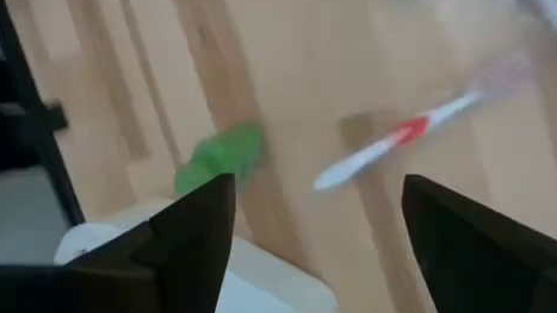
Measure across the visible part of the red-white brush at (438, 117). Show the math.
True size ≈ 15.9 cm
Opposite edges: (325, 190), (528, 60)
Apparent size = √((528 - 325)² + (190 - 60)²) = 241 px
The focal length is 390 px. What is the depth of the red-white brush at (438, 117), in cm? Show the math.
Distance = focal length · true size / apparent size = 390 · 15.9 / 241 = 25.7 cm
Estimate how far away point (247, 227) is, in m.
0.297
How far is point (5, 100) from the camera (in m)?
0.322
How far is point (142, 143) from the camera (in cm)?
30.5
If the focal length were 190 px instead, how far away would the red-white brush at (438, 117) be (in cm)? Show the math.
Distance = focal length · true size / apparent size = 190 · 15.9 / 241 = 12.5 cm
